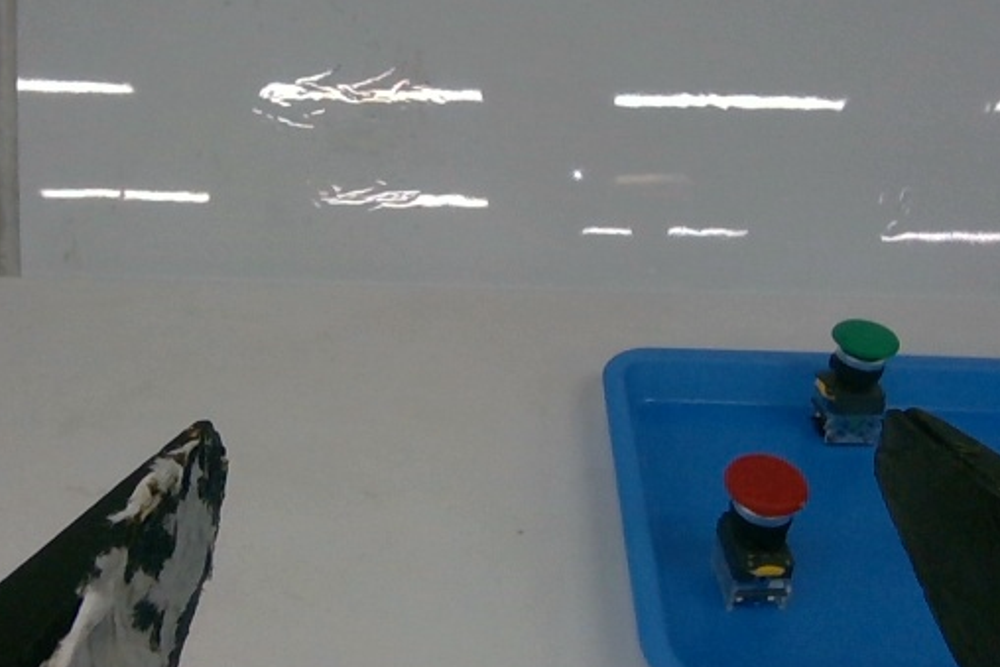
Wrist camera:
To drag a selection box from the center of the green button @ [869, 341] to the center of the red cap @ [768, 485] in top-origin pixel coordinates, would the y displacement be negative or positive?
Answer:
Positive
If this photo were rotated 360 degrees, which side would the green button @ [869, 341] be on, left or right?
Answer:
Right
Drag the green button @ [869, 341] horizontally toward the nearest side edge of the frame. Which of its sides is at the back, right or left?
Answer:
Left
